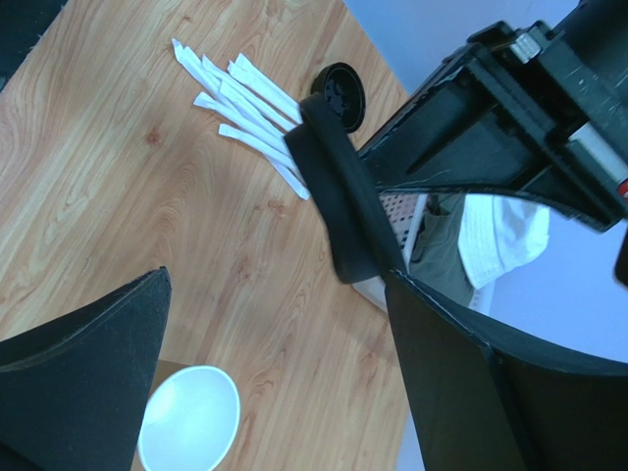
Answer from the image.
Q1. Checking: how far is the spot at pixel <613, 47> from my camera right now? Give it in centimetres.
A1. About 17.3 centimeters.

Q2. Could you check if the spot at pixel <416, 142> is closer to the camera than 11 centimeters?
A2. Nope

Q3. depth of the spot at pixel <180, 358>
Give it in centimetres.
A3. 40.8 centimeters or so.

Q4. Between the spot at pixel <185, 373> and the spot at pixel <613, 47>, what's the distance? Give it in centimetres.
A4. My estimate is 31.7 centimeters.

Q5. How far is the spot at pixel <533, 433> from where the picture was taken? Give it in centimetres.
A5. Estimated at 6.8 centimeters.

